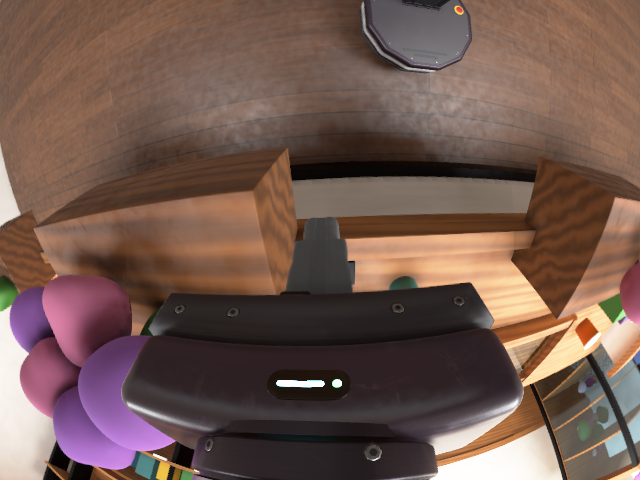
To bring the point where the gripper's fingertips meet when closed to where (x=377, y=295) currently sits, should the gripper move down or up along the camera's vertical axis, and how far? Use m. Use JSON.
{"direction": "down", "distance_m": 0.024}

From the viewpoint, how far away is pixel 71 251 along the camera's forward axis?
264 mm

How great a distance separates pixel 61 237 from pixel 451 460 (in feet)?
13.484

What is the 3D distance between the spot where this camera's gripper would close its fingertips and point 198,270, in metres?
0.183

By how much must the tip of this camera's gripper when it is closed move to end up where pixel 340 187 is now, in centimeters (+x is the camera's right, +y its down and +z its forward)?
(9.4, -23.9, 97.2)

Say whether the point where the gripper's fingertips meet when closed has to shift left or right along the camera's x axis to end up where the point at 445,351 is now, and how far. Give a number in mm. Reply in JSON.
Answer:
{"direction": "right", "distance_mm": 30}

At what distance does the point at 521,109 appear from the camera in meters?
1.052

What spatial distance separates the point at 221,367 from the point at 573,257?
0.568 meters

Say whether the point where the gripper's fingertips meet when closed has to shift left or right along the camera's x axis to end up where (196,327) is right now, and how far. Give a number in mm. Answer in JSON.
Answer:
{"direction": "left", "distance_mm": 39}

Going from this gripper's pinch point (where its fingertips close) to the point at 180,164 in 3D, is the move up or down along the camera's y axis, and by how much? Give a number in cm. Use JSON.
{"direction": "up", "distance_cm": 13.5}

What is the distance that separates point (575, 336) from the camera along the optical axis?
31.48 inches

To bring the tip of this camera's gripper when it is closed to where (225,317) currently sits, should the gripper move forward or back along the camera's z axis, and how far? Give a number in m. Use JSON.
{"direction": "back", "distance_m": 0.094}

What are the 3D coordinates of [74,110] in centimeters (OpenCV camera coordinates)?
(-190.9, -100.7, 103.9)

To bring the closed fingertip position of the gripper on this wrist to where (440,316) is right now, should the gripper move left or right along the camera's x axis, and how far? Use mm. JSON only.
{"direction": "right", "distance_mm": 34}

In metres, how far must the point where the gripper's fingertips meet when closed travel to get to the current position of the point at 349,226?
0.317

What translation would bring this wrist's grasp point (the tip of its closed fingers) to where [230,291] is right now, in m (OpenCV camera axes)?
(-0.110, 0.069, 0.118)

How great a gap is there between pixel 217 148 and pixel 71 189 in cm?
164.7

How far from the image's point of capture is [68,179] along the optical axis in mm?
1336

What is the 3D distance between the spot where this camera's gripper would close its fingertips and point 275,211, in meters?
0.152

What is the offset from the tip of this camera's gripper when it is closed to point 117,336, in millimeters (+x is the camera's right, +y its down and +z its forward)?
(-247, 123, 49)
